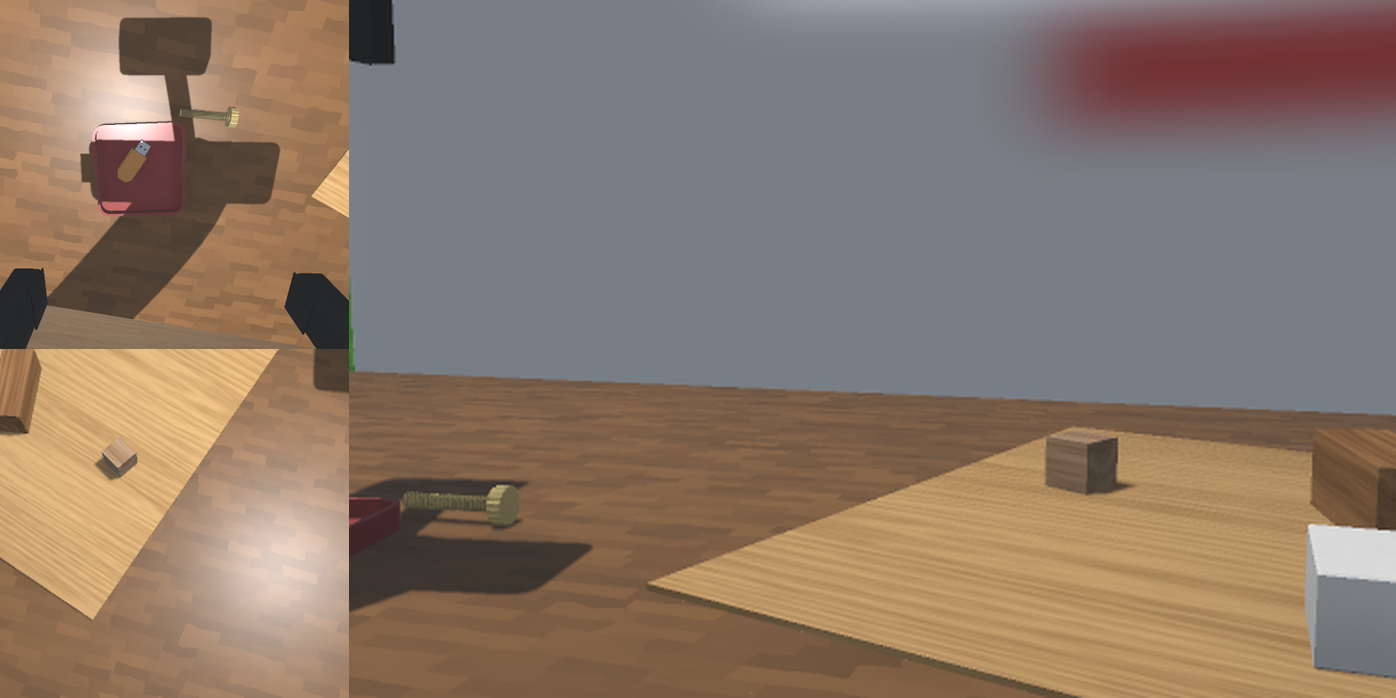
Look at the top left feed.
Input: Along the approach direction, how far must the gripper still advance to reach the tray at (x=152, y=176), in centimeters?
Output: About 21.0 cm, forward only.
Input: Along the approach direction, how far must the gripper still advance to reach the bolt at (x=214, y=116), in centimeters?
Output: About 20.0 cm, forward only.
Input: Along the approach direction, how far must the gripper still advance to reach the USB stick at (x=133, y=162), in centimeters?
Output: About 20.0 cm, forward only.
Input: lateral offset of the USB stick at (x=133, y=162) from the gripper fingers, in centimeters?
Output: 1.6 cm left, roughly.
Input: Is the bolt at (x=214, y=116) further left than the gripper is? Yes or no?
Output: no
